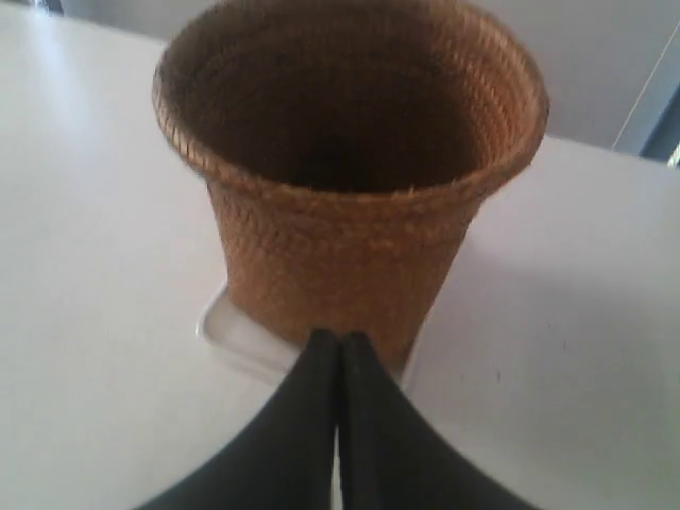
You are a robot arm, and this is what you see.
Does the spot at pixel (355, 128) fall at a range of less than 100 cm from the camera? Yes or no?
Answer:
yes
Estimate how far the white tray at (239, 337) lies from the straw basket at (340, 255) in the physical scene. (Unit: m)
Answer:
0.196 m
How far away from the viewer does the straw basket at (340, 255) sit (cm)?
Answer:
32.7 cm
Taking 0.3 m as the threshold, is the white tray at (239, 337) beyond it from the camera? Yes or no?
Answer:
yes
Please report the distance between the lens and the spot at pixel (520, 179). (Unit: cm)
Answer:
66.8 cm
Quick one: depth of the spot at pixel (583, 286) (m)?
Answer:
0.548 m
